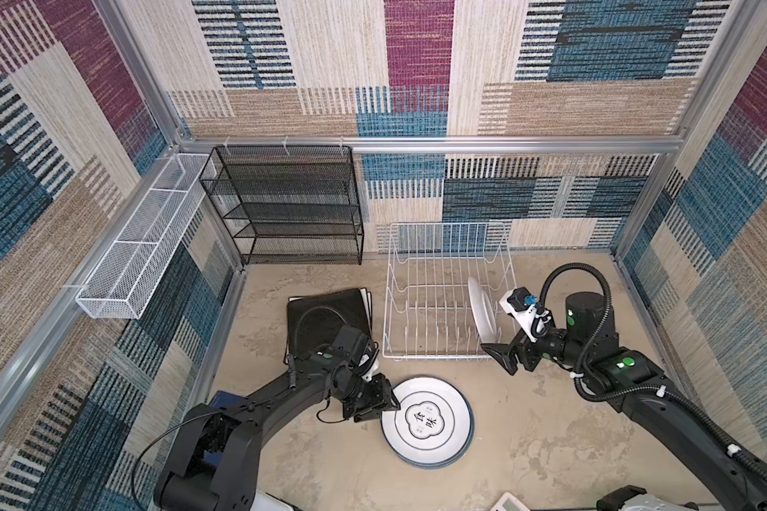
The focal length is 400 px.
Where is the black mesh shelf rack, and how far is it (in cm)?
(264, 198), 110.7 cm
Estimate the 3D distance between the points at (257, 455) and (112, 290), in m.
0.471
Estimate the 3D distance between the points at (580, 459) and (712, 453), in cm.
42.5
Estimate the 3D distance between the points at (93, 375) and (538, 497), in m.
0.866
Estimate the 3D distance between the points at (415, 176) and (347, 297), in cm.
37.3
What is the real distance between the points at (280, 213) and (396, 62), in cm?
53.5
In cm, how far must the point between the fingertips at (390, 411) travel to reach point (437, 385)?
12.3
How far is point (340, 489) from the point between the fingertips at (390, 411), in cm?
18.3
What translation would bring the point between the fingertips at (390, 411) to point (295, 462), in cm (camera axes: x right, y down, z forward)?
-20.1, 10.6, -1.6
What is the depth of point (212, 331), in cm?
111.6
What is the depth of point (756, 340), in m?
0.774
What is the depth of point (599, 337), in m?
0.570
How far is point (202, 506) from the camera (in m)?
0.433
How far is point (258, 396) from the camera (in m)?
0.521
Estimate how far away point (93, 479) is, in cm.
70.4
